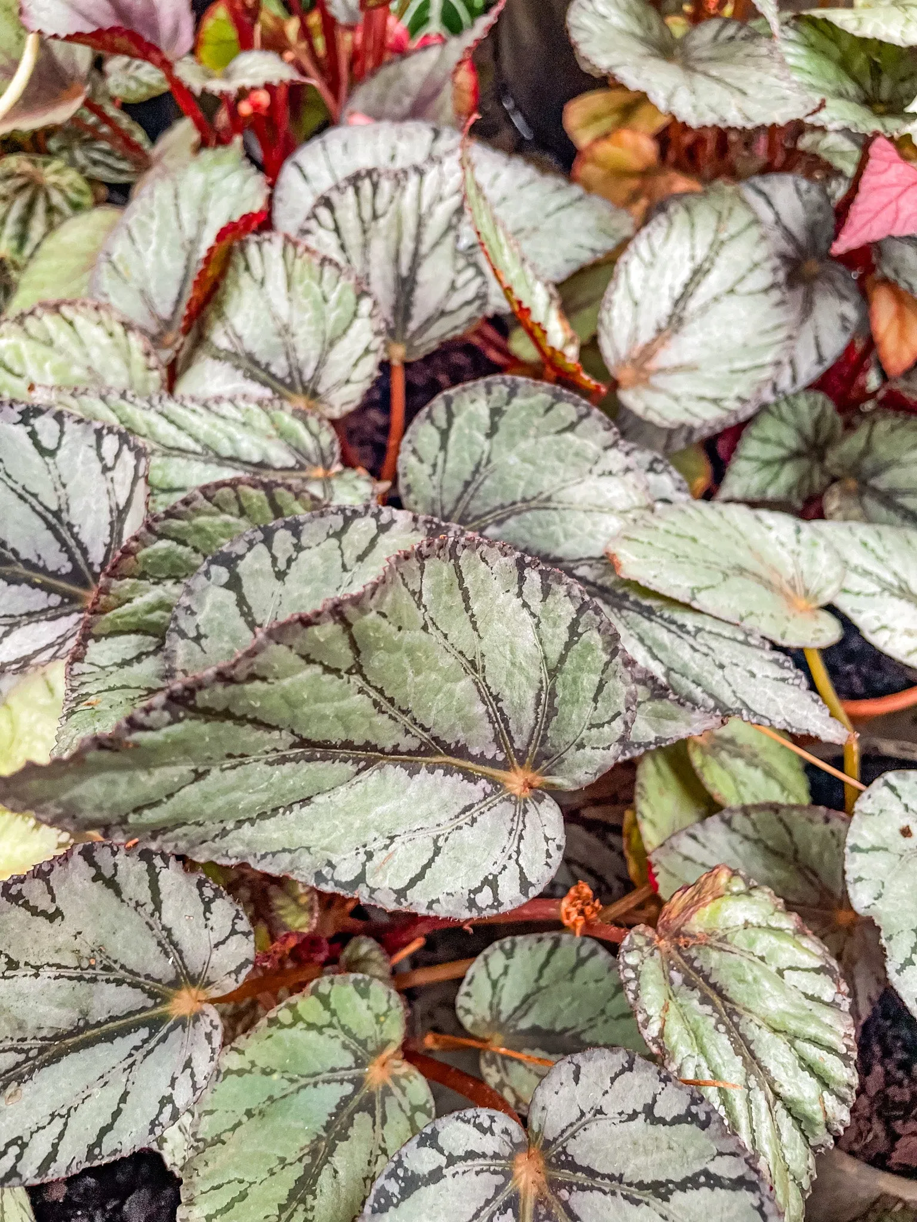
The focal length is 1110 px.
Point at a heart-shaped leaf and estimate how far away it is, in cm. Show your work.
Position in the image: (226, 443)
Edge pixels: (53, 398), (371, 479)
Span in the image = sqrt((371 - 53)^2 + (479 - 398)^2) = 328 px
Real span: about 10.0 cm
Distance = focal length * real span / span in the image = 1110 * 10.0 / 328 = 33.8 cm
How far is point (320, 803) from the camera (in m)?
0.258
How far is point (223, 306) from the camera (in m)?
0.383
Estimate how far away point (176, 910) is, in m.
0.289
